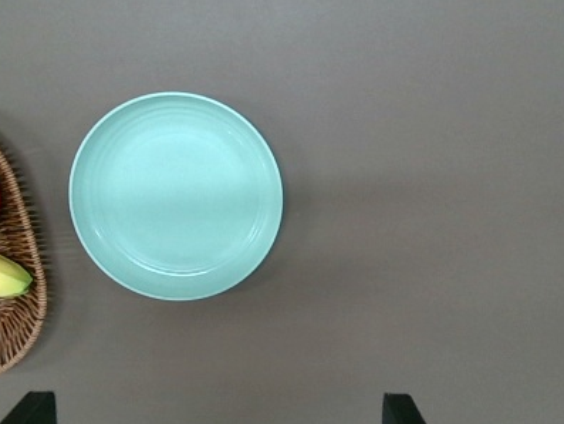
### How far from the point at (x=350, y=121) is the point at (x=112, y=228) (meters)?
roughly 0.25 m

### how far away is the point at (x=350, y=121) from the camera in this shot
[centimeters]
roughly 52 cm

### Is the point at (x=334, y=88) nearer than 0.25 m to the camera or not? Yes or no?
no

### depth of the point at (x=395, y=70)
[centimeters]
roughly 51 cm

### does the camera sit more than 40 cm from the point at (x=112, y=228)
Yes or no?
yes

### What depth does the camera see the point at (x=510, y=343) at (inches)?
roughly 23 in

